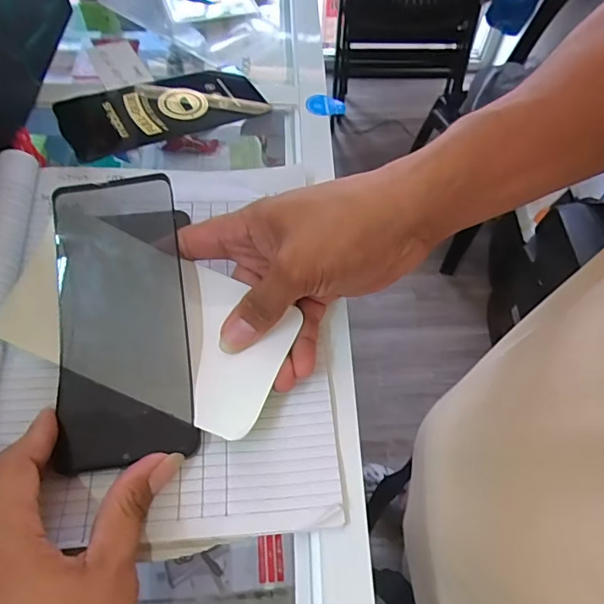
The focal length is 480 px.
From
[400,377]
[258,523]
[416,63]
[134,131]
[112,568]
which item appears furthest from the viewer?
[416,63]

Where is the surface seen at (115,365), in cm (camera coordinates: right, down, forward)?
(-10.5, 3.5, 26.7)

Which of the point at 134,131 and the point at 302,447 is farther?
the point at 134,131

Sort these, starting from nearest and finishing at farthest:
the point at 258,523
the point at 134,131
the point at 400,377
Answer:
the point at 258,523 < the point at 134,131 < the point at 400,377

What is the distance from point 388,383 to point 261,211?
120.0 centimetres

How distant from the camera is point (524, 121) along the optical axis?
252 millimetres

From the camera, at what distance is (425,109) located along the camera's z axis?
2011 millimetres

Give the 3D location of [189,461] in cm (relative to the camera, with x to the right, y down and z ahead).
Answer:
(-6.1, 8.6, 25.5)

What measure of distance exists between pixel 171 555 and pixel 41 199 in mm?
244

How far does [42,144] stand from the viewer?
1.345 ft

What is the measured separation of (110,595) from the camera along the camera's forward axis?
189 millimetres

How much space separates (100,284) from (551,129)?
0.871 feet

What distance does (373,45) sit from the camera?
1678 mm

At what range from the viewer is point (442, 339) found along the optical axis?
1478 millimetres

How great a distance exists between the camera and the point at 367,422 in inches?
52.24

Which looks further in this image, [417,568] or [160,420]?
[417,568]

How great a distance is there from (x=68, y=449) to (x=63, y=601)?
9.0 cm

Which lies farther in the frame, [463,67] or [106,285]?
[463,67]

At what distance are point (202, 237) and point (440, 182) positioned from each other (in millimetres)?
133

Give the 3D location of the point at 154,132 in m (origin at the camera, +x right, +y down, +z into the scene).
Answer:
(-0.114, -0.131, 0.367)

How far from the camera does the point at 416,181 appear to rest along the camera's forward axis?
0.24 m

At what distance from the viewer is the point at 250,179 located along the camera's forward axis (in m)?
0.36

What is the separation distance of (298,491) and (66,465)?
121mm
